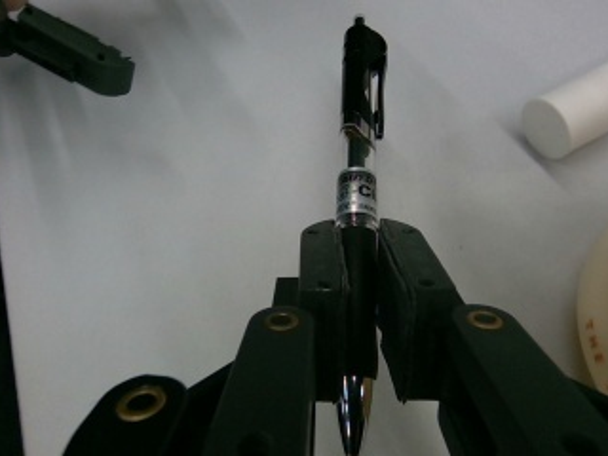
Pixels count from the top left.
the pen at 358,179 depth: 0.097 metres.
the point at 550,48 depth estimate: 0.182 metres.
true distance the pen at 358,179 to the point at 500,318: 0.044 metres.
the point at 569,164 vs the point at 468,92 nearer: The point at 569,164.
